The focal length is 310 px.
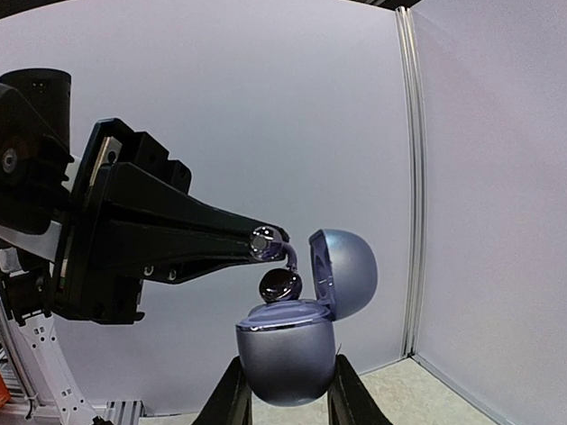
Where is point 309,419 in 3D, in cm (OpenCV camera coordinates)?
(5.5, 44.0, 55.2)

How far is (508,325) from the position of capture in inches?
18.31

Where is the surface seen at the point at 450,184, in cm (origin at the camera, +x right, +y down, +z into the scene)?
(37.5, -6.4, 62.2)

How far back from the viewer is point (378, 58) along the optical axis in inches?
25.66

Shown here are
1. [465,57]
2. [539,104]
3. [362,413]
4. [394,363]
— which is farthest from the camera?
[394,363]

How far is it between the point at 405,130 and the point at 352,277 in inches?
27.49

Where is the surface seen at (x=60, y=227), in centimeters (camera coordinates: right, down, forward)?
(-10.4, 0.7, 11.7)

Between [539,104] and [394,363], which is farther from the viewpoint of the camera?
[394,363]

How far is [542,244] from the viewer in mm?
401

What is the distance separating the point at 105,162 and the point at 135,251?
0.171 feet

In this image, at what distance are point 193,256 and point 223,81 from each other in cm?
53.2

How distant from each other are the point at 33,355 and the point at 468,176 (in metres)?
0.856

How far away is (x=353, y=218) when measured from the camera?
26.88 inches

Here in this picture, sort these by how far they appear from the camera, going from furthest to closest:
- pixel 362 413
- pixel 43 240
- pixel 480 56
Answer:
pixel 480 56, pixel 43 240, pixel 362 413

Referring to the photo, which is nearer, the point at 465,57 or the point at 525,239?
the point at 525,239

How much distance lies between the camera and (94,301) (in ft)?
0.370

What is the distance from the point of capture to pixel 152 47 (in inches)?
20.16

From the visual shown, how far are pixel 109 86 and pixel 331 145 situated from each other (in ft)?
1.560

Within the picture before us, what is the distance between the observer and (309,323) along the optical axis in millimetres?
74

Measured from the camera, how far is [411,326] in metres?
0.763

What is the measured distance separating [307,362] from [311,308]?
0.055ft

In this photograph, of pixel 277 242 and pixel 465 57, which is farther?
pixel 465 57

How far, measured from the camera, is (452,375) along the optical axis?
606 millimetres
